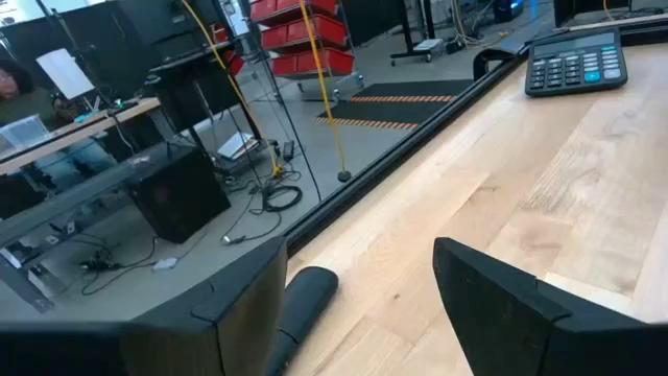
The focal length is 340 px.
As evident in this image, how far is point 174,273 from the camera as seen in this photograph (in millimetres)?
2040

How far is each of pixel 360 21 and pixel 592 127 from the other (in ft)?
15.411

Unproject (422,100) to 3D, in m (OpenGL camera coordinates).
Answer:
(0.778, 0.833, -3.085)

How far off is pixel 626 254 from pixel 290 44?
3733 millimetres

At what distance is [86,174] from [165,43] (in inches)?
48.93

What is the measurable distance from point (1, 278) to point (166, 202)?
107.4cm

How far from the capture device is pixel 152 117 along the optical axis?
94.08 inches

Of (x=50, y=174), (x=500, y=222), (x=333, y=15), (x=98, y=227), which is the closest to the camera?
(x=500, y=222)

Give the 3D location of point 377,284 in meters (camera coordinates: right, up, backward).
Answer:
(0.034, -0.079, -0.288)

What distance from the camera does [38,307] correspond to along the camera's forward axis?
220.2 centimetres

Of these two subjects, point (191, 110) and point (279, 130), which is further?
point (279, 130)

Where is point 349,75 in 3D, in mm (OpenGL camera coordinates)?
(142, 1364, -3965)

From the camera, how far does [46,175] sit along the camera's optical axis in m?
2.549

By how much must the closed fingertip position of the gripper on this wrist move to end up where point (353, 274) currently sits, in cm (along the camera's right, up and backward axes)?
(0.5, -5.6, -19.9)

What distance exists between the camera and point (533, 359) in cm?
6.5

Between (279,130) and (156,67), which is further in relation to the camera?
(279,130)

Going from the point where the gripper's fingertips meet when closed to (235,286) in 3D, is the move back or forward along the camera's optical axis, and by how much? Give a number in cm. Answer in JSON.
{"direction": "back", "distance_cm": 4.0}

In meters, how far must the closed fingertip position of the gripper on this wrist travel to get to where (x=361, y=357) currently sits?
0.160

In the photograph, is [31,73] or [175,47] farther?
[175,47]

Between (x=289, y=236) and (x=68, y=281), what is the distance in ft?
9.239

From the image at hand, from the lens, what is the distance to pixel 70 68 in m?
2.001

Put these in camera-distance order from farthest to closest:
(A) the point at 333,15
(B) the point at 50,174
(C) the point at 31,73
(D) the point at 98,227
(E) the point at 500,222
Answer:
(A) the point at 333,15
(D) the point at 98,227
(B) the point at 50,174
(C) the point at 31,73
(E) the point at 500,222

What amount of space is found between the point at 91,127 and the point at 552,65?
2.252 metres

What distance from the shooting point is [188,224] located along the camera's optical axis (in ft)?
7.766

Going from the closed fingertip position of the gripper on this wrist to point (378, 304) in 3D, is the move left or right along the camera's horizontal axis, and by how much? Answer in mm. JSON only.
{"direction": "right", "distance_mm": 23}

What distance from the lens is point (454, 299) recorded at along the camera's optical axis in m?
0.100

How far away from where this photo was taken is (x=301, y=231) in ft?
1.200
